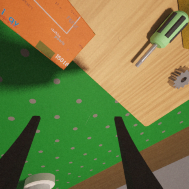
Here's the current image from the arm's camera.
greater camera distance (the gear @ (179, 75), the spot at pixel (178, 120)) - the spot at pixel (178, 120)
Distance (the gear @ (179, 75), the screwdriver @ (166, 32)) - 10cm
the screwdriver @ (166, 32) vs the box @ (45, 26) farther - the screwdriver
